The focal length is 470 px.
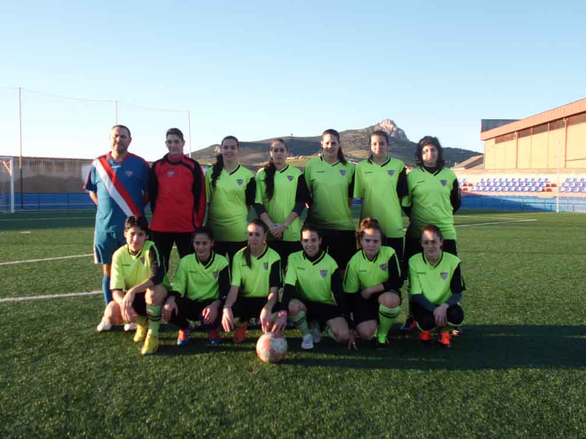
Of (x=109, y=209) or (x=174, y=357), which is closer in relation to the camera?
(x=174, y=357)

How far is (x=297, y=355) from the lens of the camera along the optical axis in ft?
10.4

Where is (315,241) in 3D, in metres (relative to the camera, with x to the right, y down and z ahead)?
(0.16, 0.16, 3.42)

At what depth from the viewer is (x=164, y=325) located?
12.9ft

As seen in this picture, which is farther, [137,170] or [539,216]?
[539,216]

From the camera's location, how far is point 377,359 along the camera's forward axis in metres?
3.11

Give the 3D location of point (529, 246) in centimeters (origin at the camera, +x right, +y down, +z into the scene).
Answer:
(454, 51, 902)

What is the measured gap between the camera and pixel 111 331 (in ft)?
12.0

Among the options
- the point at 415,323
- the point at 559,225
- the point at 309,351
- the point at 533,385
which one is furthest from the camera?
the point at 559,225

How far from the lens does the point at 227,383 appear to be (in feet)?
8.80

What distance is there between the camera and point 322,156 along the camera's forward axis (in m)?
3.86

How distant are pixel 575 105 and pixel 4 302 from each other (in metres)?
33.5

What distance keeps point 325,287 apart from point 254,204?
2.90 feet

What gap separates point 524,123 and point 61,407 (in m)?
39.9

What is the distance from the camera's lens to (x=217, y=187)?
3762 millimetres

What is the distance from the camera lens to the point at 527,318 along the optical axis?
4016mm

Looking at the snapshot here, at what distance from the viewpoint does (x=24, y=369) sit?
2.85 meters

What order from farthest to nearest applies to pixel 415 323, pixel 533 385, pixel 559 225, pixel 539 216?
1. pixel 539 216
2. pixel 559 225
3. pixel 415 323
4. pixel 533 385

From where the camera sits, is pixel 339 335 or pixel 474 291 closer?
pixel 339 335

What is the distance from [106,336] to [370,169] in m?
2.39

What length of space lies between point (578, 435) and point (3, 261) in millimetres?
7137

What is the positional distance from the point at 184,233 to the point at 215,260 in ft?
1.39

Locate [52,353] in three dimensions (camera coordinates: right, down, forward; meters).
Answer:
(-1.60, 0.89, 3.12)
